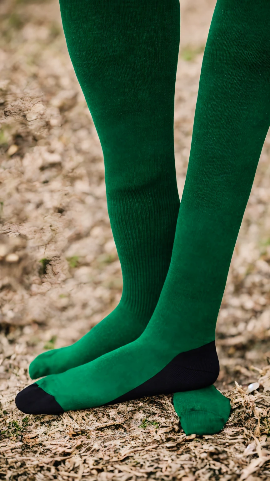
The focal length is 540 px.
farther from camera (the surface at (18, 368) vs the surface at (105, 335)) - The surface at (18, 368).
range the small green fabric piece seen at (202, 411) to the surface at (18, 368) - 0.364 metres.
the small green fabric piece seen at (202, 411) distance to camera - 0.629 metres.
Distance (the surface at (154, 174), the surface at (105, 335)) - 0.240 metres.
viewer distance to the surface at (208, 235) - 0.600 metres.
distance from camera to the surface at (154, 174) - 0.668 metres.
